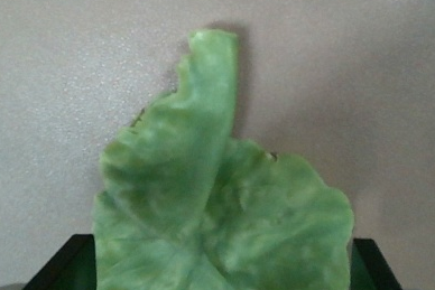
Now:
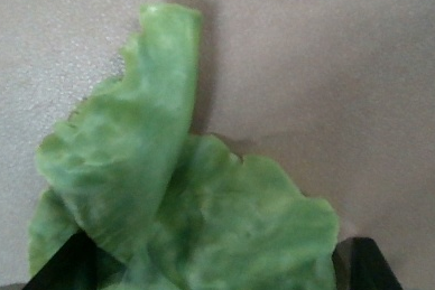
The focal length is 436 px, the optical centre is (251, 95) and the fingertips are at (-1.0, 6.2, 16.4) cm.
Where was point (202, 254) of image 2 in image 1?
[239, 239]
